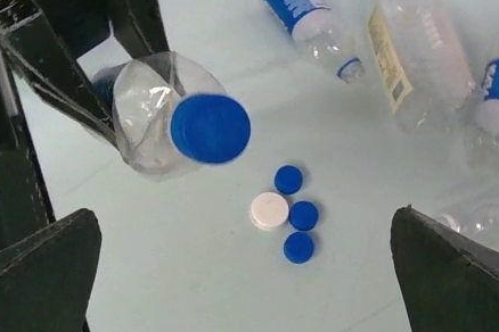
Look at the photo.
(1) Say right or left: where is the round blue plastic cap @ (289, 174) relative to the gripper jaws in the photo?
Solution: Right
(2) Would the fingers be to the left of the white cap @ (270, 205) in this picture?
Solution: Yes
